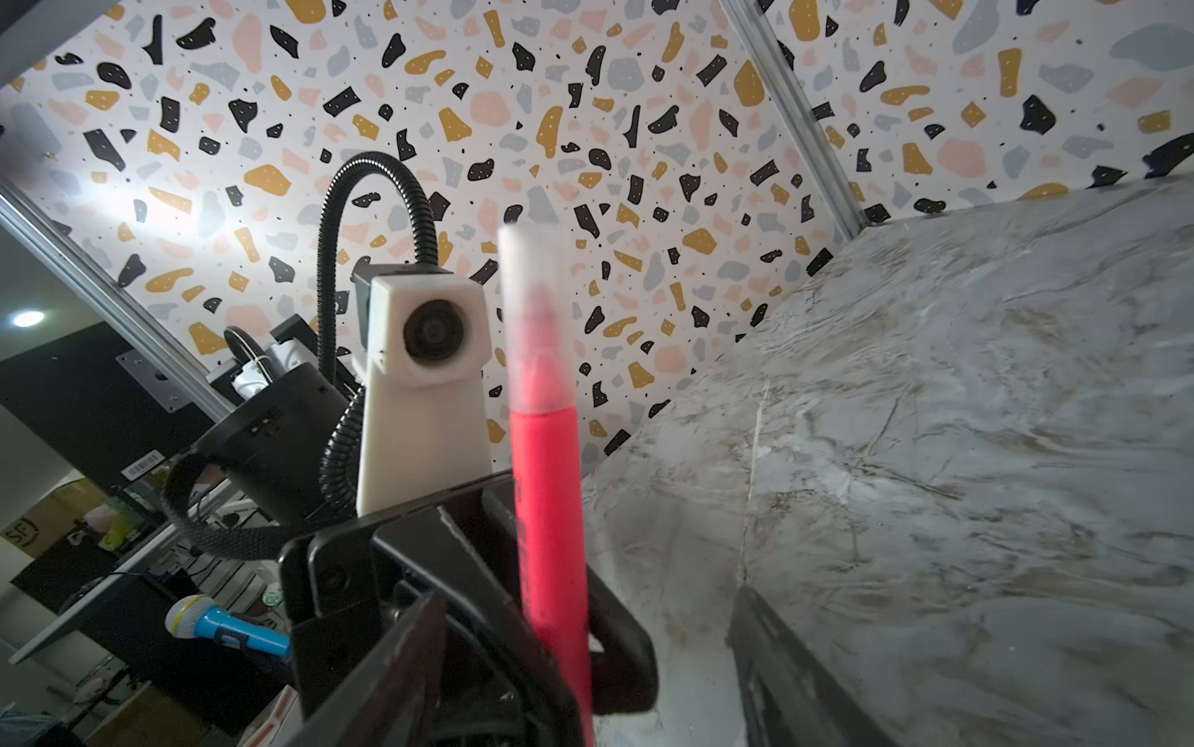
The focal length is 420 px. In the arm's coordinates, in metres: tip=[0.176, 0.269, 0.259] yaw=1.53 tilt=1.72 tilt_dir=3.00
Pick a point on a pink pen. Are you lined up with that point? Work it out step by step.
Pink pen: at (545, 442)
Spot straight below the gripper: (583, 609)
Error right in the picture ≈ 0.013 m, after correcting for the viewing angle (in raw pixels, the point is left of the landing spot)
Error up in the picture ≈ 0.008 m
Picture right, in the arm's axes = (cos(yaw), sin(yaw)) = (cos(1.53), sin(1.53)) = (0.041, 0.999)
Picture up, in the arm's axes = (-sin(yaw), cos(yaw)) = (-0.999, 0.041)
Move = error right * picture right + error up * picture up = 0.013 * (0.041, 0.999) + 0.008 * (-0.999, 0.041) = (-0.007, 0.013) m
Goal = tip + move = (0.176, 0.269) + (-0.007, 0.013) = (0.169, 0.282) m
Length of the move = sqrt((-0.007)^2 + 0.013^2) = 0.015 m
Lined up (within 0.02 m)? 0.015 < 0.02, so yes
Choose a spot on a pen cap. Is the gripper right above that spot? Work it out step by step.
Pen cap: at (536, 307)
Spot straight below the gripper: (583, 609)
Error right in the picture ≈ 0.027 m, after correcting for the viewing angle (in raw pixels, the point is left of the landing spot)
Error up in the picture ≈ 0.012 m
Picture right, in the arm's axes = (cos(yaw), sin(yaw)) = (cos(1.53), sin(1.53)) = (0.041, 0.999)
Picture up, in the arm's axes = (-sin(yaw), cos(yaw)) = (-0.999, 0.041)
Move = error right * picture right + error up * picture up = 0.027 * (0.041, 0.999) + 0.012 * (-0.999, 0.041) = (-0.011, 0.027) m
Goal = tip + move = (0.176, 0.269) + (-0.011, 0.027) = (0.165, 0.296) m
Length of the move = sqrt((-0.011)^2 + 0.027^2) = 0.029 m
Lined up (within 0.02 m)? 0.029 >= 0.02, so no
